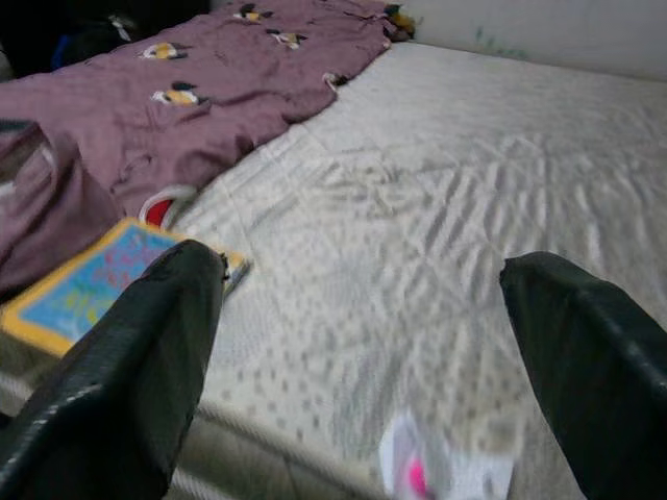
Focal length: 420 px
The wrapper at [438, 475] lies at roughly 30 cm from the camera.
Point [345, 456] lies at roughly 33 cm from the camera.
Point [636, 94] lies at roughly 103 cm from the camera.
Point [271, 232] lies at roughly 54 cm from the camera.
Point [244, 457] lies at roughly 34 cm from the camera.
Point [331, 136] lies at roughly 76 cm from the camera.
